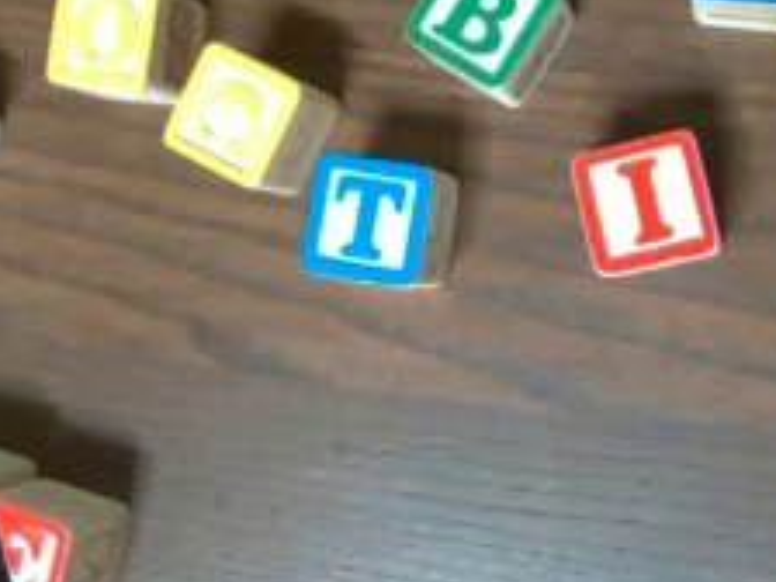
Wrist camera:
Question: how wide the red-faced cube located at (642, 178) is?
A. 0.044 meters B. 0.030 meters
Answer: B

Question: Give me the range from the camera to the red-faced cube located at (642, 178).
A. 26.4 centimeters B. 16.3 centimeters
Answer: A

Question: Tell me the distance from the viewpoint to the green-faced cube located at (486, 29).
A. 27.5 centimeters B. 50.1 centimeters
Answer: A

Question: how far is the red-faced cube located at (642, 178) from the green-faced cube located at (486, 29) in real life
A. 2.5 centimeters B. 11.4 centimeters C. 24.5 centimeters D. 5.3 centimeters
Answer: D

